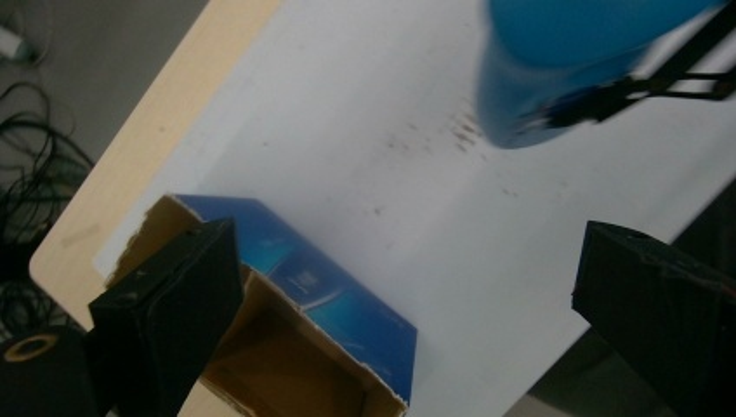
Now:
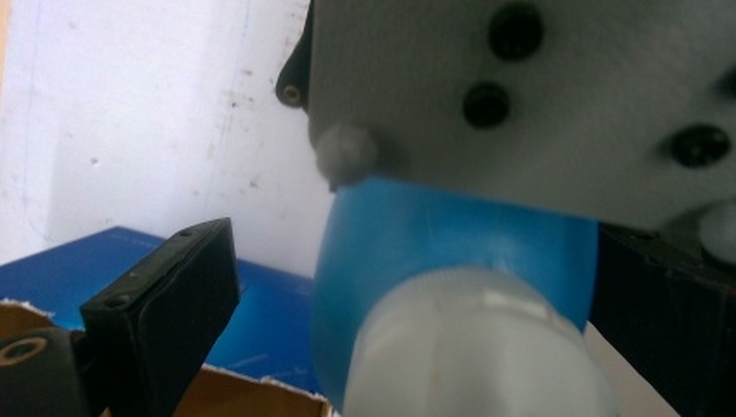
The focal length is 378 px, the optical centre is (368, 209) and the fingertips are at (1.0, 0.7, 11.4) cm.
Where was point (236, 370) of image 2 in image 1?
[345, 348]
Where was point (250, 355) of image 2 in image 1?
[353, 342]
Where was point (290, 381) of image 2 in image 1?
[381, 375]
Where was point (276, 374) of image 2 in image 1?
[371, 365]
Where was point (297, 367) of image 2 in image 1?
[385, 368]
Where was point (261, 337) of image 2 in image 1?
[358, 333]
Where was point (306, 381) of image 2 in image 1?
[391, 381]
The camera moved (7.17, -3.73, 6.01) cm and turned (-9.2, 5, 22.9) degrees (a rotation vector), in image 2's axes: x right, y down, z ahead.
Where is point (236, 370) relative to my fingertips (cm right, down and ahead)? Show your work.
In image 1: (345, 348)
Lens distortion: small
With the camera's turn undone = (345, 348) rotated by (9.2, -5, -22.9) degrees = (356, 289)
Disparity in x = 356 - 236 = 120 px
Pixels from centre = 356 - 368 = -12 px
Depth = (focal length · move right - pixels from centre · move ahead) / disparity = (378 · 7.17 - (-12) · 6.01) / 120 = (2710.26 - (-72.12)) / 120 = 2782.38 / 120 = 23.2 cm
Right of the camera = (x - centre x) · depth / focal length = (236 - 368) · 23.2 / 378 = -8.1 cm
Down from the camera = (y - centre y) · depth / focal length = (370 - 209) · 23.2 / 378 = 9.9 cm
Offset = (right, down, depth) - fingertips = (-8.1, 9.9, 23.2) - (1.0, 0.7, 11.4) = (-9.1, 9.2, 11.8) cm
Would the fingertips close on that exact spot? no
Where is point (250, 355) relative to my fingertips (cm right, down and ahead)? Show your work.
In image 1: (353, 342)
Lens distortion: small
With the camera's turn undone = (353, 342) rotated by (9.2, -5, -22.9) degrees = (361, 280)
Disparity in x = 361 - 250 = 111 px
Pixels from centre = 361 - 368 = -7 px
Depth = (focal length · move right - pixels from centre · move ahead) / disparity = (378 · 7.17 - (-7) · 6.01) / 111 = (2710.26 - (-42.07)) / 111 = 2752.33 / 111 = 24.8 cm
Right of the camera = (x - centre x) · depth / focal length = (250 - 368) · 24.8 / 378 = -7.7 cm
Down from the camera = (y - centre y) · depth / focal length = (355 - 209) · 24.8 / 378 = 9.6 cm
Offset = (right, down, depth) - fingertips = (-7.7, 9.6, 24.8) - (1.0, 0.7, 11.4) = (-8.7, 8.9, 13.4) cm
Would the fingertips close on that exact spot? no
